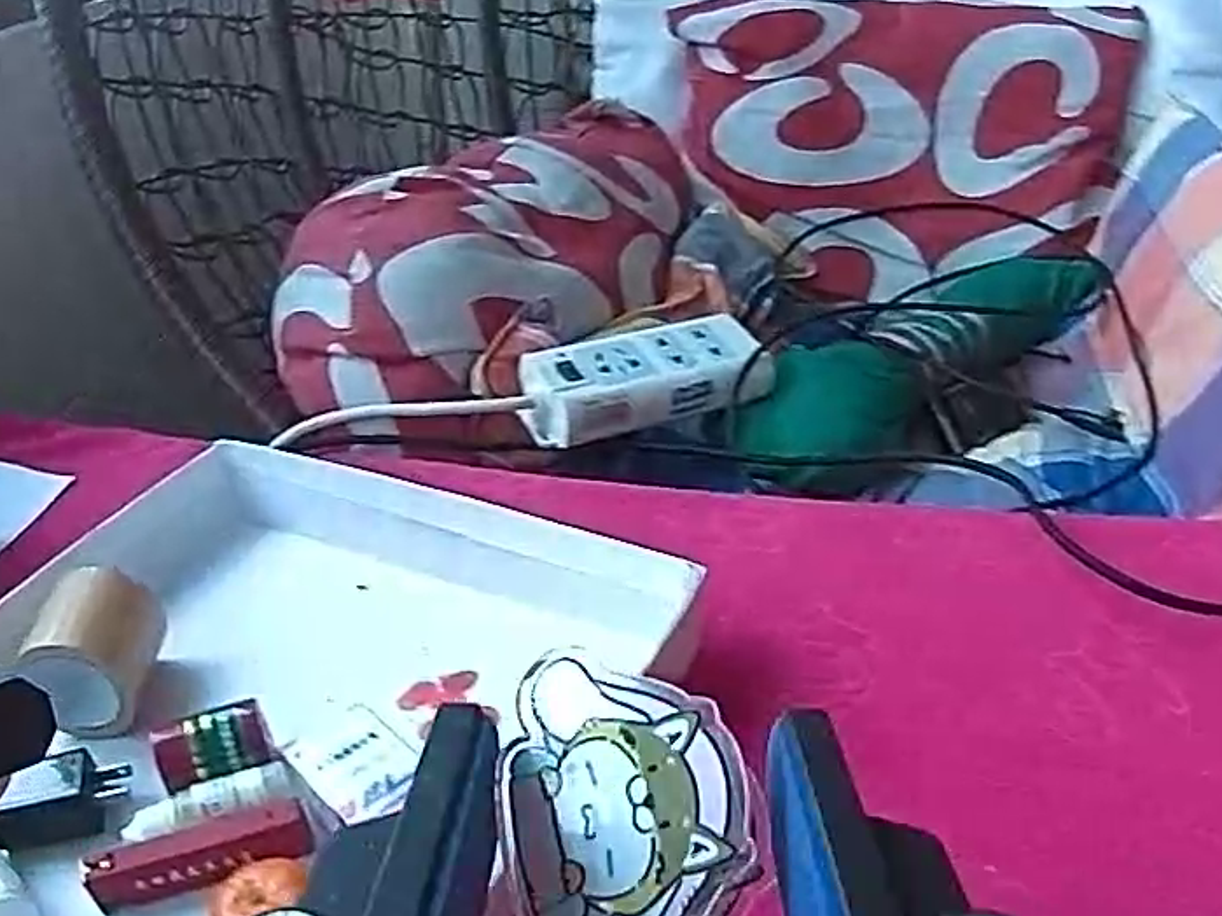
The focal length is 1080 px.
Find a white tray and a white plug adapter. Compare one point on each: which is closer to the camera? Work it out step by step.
White tray: pixel (315, 593), depth ~ 44.1 cm
White plug adapter: pixel (637, 380), depth ~ 53.4 cm
Compare the depths: 44.1 < 53.4
Answer: white tray
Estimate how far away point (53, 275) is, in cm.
72.5
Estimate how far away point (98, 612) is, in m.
0.367
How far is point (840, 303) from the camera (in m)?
0.778
